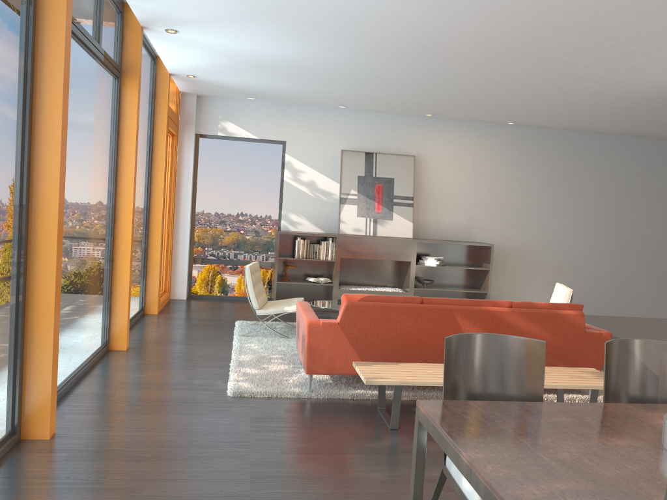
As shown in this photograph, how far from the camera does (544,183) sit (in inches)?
387

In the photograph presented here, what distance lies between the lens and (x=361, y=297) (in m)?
4.58

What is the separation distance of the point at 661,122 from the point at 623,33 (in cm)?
448

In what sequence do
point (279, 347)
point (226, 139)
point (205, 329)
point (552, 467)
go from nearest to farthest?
point (552, 467)
point (279, 347)
point (205, 329)
point (226, 139)

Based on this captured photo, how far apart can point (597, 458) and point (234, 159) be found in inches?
309

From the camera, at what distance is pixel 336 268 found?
8.70 metres

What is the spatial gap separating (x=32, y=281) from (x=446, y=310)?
9.67 ft

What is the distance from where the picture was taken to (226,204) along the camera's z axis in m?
9.15

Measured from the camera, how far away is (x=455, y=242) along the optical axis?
352 inches

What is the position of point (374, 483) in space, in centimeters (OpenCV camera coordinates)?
(23, 132, 321)

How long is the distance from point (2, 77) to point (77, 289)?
2.01 metres

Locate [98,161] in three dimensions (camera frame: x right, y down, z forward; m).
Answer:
(-2.03, -0.72, 4.99)

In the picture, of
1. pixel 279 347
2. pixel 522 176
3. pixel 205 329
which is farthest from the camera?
pixel 522 176

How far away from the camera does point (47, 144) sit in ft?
11.1

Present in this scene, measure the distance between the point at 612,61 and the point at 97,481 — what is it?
5.67m

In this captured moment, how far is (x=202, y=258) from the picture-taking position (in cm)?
912

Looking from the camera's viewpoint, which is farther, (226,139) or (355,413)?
(226,139)

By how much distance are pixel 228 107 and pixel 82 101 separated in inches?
184

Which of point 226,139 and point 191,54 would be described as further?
point 226,139

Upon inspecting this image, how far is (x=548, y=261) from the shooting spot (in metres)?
9.92

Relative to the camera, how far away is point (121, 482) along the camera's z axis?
3.03 meters

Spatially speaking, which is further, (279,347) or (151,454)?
(279,347)

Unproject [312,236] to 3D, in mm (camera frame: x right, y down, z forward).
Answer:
(-325, -132, 9149)
